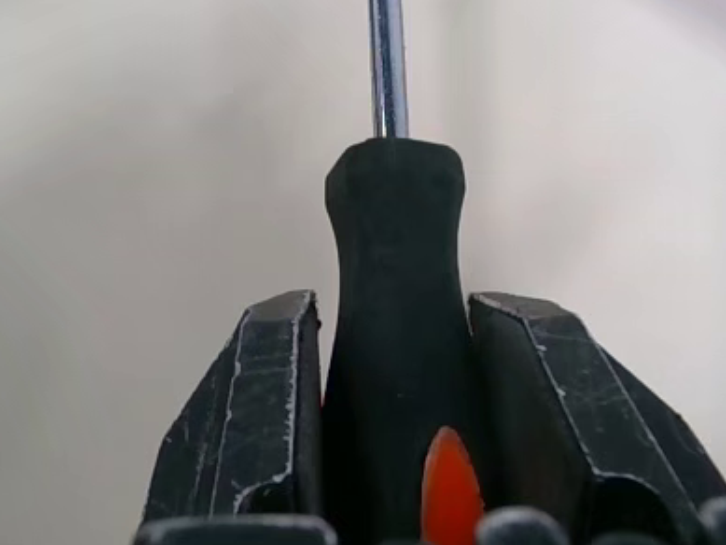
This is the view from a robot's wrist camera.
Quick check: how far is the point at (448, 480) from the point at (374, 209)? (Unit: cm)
4.3 cm.
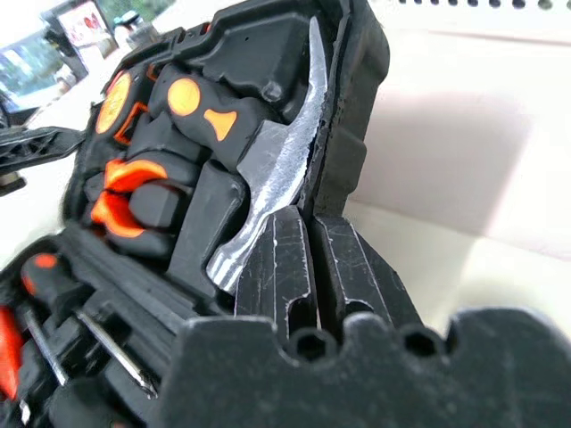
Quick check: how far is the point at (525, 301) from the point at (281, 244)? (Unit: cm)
11.0 cm.
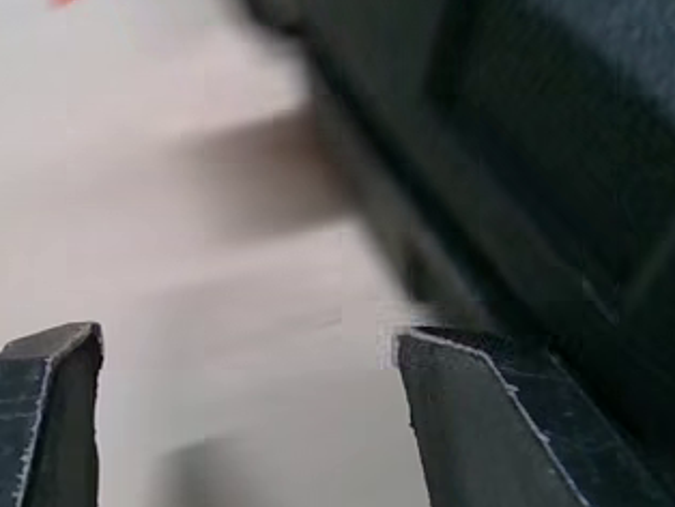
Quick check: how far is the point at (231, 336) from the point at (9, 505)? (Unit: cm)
6.2 cm.
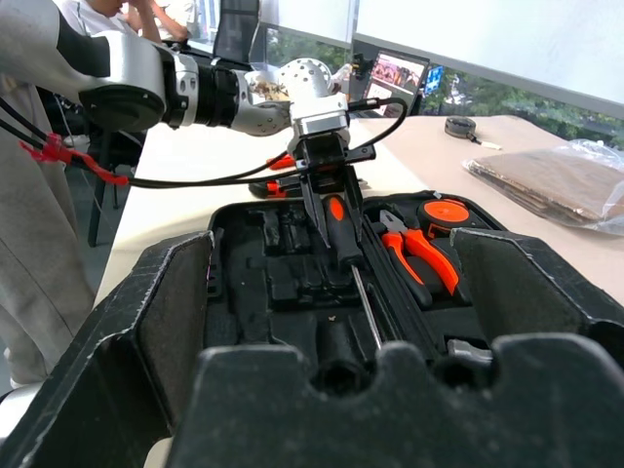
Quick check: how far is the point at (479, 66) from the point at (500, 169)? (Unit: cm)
54.0 cm.
